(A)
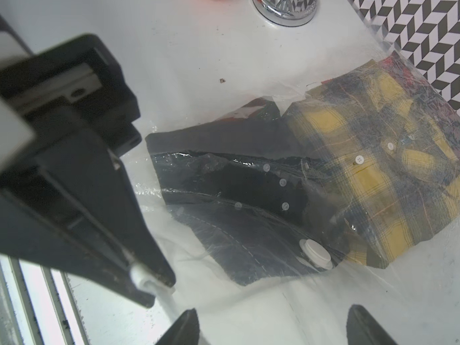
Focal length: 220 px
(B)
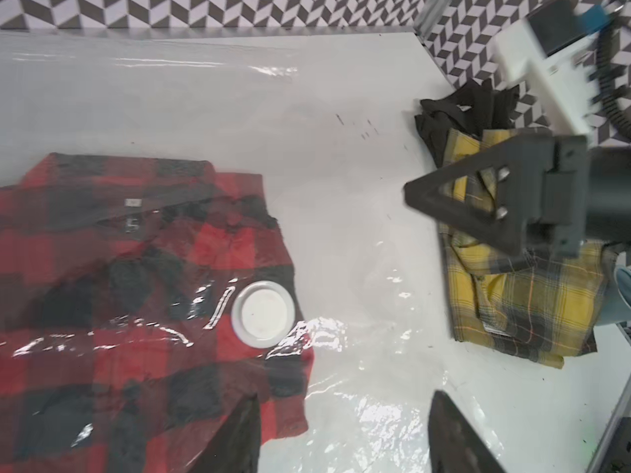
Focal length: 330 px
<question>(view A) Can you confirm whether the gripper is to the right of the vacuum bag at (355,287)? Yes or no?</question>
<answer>no</answer>
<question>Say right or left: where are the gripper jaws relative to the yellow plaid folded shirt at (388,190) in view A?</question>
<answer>left</answer>
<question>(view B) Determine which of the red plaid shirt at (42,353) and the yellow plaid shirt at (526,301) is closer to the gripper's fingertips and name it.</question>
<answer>the red plaid shirt</answer>
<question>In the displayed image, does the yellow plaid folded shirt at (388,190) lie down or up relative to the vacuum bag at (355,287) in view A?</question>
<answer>up</answer>
